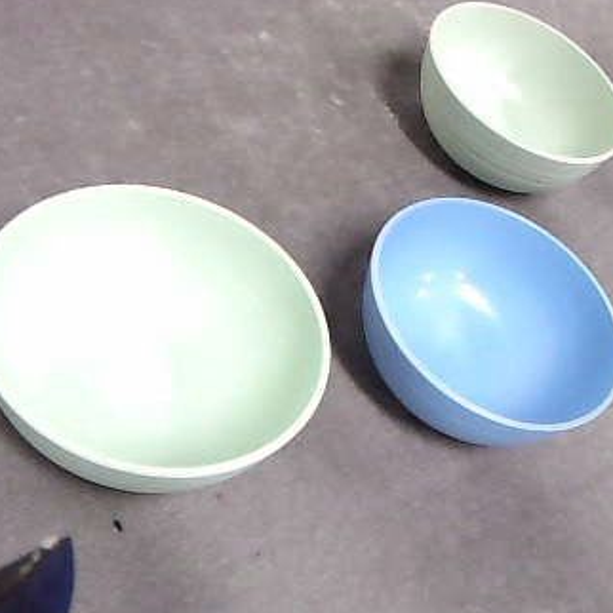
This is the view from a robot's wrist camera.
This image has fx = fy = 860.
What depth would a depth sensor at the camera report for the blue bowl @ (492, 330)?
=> 46.5 cm.
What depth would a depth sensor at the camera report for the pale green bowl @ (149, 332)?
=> 38.3 cm.
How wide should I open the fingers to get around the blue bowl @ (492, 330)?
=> 13.2 cm.
